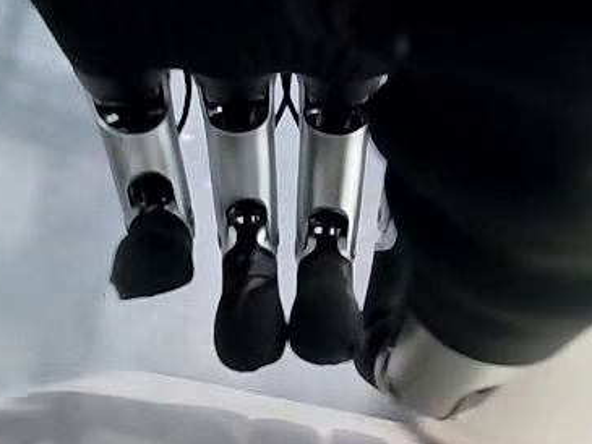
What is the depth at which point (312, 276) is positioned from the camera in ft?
0.453

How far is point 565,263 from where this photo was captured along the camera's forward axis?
2.63 inches

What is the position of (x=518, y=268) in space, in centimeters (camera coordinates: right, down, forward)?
(3.1, 0.7, 7.1)

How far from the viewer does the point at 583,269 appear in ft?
0.223

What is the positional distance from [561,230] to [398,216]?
26 mm

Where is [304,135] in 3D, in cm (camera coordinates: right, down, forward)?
(0.2, -2.2, 13.7)

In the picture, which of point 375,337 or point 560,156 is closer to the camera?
point 560,156

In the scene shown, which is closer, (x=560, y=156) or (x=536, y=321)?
(x=560, y=156)

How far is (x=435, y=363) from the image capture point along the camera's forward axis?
103mm

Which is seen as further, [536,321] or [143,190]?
[143,190]

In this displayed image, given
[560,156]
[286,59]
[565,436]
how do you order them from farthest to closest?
[565,436] > [286,59] > [560,156]

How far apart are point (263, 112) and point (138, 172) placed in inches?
1.46

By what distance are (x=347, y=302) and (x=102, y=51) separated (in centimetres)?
8.3

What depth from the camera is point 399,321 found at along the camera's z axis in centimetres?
11.0

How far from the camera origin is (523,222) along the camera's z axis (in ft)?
0.211

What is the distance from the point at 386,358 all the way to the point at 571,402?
0.100m

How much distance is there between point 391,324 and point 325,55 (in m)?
0.065

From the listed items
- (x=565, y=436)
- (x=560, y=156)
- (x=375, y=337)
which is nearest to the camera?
(x=560, y=156)

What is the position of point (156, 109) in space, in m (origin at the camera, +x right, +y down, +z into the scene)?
(-0.034, -0.027, 0.130)

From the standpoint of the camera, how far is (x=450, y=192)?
69mm

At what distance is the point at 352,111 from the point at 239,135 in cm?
3.3

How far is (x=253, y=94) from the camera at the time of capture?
0.138 m

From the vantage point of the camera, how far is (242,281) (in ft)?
0.462
